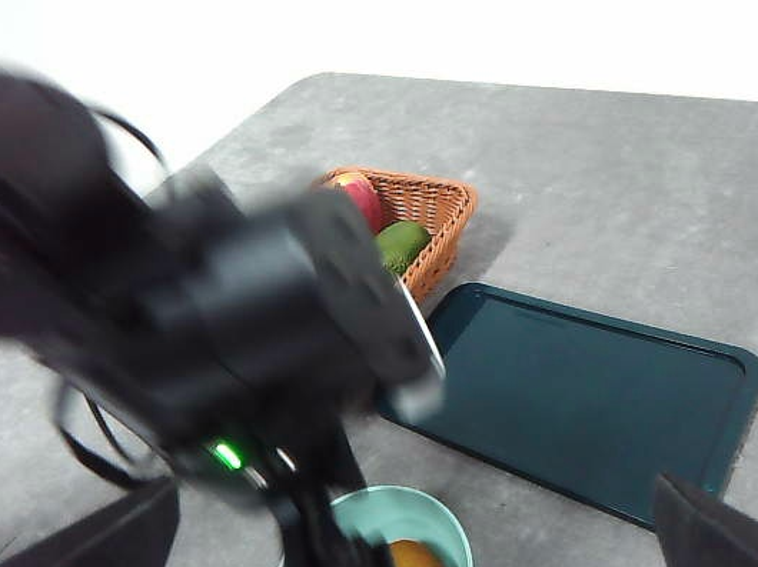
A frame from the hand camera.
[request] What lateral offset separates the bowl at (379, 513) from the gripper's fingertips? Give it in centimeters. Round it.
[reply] left: 2 centimeters
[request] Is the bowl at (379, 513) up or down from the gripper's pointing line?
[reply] down
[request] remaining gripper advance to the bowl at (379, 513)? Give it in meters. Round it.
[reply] around 0.24 meters
